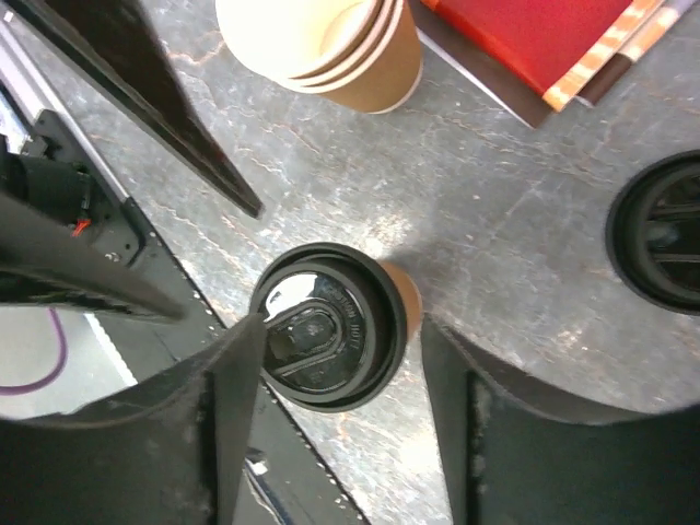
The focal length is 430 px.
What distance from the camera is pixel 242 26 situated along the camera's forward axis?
220 mm

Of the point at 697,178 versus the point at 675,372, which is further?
the point at 675,372

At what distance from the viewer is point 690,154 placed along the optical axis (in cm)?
22.3

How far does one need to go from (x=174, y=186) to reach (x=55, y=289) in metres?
0.31

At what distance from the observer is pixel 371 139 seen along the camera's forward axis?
1.006 ft

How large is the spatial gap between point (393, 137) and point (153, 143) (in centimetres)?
23.3

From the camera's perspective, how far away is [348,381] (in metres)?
0.20

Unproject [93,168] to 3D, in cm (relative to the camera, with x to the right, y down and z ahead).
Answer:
(-25.2, -9.3, 41.9)

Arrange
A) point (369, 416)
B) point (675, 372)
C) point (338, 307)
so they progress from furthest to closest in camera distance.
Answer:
1. point (369, 416)
2. point (675, 372)
3. point (338, 307)

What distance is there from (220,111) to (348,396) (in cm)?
26.7

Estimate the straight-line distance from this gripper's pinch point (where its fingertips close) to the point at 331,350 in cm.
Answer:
6.3

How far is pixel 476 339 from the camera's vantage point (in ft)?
0.93

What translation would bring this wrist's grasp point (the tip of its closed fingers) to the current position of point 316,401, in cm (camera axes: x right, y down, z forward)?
(-1.4, 4.9, 6.7)

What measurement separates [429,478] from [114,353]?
0.32 m

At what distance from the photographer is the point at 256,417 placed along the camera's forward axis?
0.35m

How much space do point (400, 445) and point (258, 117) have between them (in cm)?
27.5

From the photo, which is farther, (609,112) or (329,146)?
(329,146)

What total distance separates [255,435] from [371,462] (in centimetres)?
10.3

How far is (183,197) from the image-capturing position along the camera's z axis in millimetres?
381

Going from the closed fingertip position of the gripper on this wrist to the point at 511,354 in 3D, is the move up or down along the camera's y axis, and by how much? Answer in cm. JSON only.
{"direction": "down", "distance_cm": 3.8}

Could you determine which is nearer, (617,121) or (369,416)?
(617,121)

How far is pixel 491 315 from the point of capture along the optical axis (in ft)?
0.91

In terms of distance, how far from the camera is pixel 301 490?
0.34 metres

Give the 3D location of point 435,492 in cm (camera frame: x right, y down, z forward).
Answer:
(6.1, 16.0, 29.7)

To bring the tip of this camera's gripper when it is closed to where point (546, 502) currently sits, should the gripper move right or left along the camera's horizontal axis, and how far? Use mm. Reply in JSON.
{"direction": "right", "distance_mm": 30}

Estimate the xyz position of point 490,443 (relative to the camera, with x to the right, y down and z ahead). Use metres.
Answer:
(0.026, 0.033, 0.077)

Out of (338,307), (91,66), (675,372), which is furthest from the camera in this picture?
(675,372)
